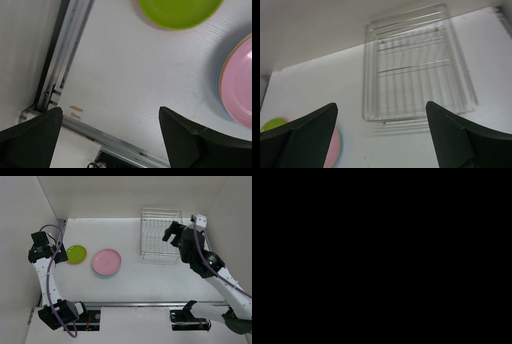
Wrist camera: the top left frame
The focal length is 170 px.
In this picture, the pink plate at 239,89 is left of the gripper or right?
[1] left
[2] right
2

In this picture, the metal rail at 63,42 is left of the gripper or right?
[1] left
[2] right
1

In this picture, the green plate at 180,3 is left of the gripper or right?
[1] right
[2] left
1

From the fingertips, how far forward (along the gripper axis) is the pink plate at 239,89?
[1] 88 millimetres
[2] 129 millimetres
2

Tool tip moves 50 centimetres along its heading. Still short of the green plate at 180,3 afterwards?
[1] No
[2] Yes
1

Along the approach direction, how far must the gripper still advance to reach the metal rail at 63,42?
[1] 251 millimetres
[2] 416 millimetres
1

